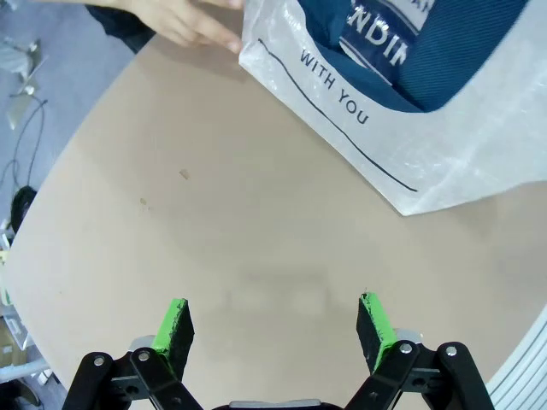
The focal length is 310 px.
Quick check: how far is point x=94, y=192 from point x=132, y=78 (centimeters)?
16

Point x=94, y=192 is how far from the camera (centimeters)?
35

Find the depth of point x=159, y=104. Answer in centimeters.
34

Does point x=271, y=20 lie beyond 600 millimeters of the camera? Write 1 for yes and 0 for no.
0

